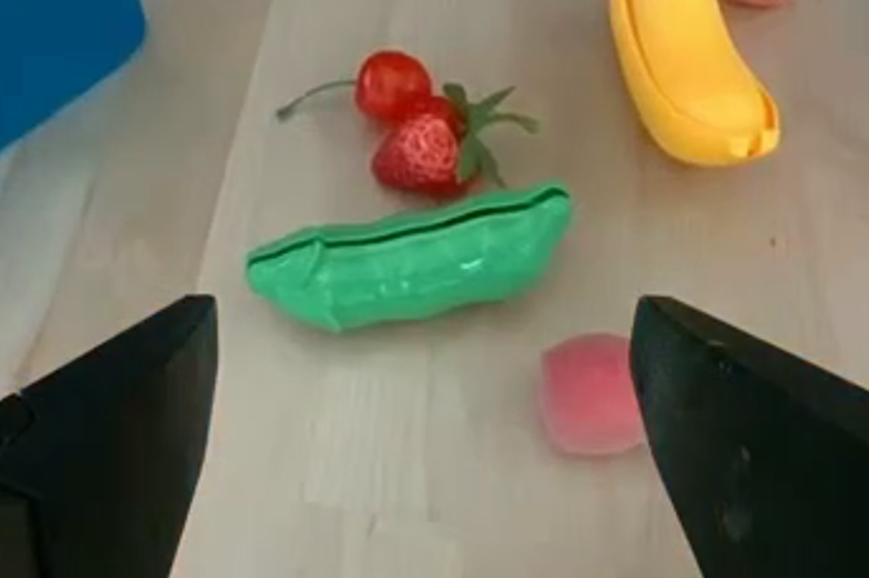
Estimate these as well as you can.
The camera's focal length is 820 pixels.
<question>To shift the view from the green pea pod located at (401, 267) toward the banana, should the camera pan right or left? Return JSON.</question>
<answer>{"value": "right"}</answer>
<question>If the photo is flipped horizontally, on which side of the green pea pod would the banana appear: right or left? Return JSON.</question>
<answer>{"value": "left"}</answer>
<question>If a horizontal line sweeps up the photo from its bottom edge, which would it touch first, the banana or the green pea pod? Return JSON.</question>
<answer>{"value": "the green pea pod"}</answer>
